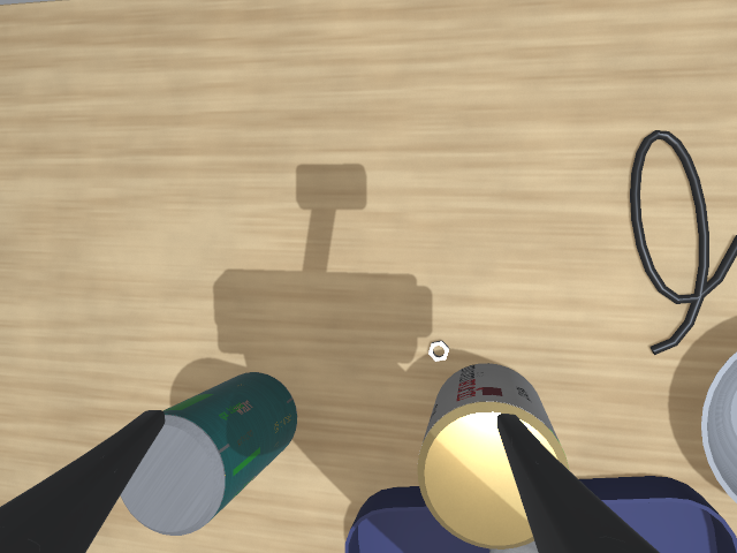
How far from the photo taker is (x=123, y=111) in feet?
1.366

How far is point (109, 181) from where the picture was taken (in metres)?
0.421

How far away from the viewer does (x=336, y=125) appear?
1.249 ft

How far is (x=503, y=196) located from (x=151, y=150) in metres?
0.273

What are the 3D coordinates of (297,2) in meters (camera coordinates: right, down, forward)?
(-0.052, -0.201, 0.385)

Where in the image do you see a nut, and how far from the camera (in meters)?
(435, 356), 0.364 meters

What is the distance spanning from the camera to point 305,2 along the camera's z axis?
38.3 cm

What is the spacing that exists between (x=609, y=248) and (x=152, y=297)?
0.340 meters

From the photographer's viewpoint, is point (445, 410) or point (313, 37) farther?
point (313, 37)

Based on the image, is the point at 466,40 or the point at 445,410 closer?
the point at 445,410

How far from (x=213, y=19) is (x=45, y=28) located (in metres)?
0.150

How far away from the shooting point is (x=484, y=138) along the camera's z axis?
360mm

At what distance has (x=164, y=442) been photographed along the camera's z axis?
279mm

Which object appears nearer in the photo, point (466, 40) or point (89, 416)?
point (466, 40)

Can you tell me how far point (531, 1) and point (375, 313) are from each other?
0.237m

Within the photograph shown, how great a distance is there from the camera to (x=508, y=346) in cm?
36.0

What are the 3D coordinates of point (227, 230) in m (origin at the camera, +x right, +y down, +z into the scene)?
(-0.108, -0.035, 0.401)

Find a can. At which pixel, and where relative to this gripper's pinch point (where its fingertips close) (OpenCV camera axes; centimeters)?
[477,456], offset (6.4, 5.0, 11.5)

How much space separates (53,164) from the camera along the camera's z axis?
16.97 inches
